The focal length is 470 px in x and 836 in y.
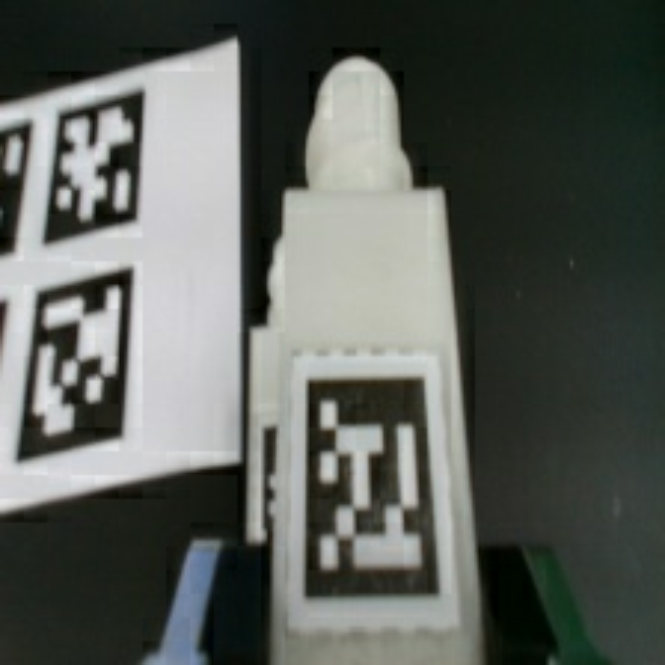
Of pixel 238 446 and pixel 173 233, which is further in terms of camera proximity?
pixel 173 233

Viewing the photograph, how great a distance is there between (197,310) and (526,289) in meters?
0.140

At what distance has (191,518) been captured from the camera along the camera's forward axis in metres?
0.183

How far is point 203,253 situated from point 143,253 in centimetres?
2.8

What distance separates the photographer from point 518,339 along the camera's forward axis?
0.618ft

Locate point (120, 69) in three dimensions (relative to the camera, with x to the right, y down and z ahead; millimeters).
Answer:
(-113, -75, 244)

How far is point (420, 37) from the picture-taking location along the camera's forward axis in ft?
0.759

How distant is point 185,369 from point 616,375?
172mm

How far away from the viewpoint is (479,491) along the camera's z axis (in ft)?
0.574

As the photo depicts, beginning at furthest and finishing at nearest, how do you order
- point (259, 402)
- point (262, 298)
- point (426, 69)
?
point (426, 69) → point (262, 298) → point (259, 402)

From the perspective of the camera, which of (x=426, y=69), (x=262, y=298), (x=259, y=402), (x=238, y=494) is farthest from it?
(x=426, y=69)

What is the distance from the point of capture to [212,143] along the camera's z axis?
227 mm

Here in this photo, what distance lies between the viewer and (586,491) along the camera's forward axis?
17.2 centimetres

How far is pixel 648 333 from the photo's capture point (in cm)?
18.4

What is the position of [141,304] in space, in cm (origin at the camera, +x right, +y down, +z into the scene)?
(-8.7, -0.6, 20.9)

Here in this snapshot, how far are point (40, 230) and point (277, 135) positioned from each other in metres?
0.116

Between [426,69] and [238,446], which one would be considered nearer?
[238,446]

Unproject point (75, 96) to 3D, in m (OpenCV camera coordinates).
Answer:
(-0.135, -0.067, 0.243)

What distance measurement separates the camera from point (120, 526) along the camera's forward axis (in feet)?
0.606

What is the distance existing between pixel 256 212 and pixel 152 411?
0.066m

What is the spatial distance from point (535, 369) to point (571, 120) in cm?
7.3

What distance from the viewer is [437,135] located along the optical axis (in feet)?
0.710
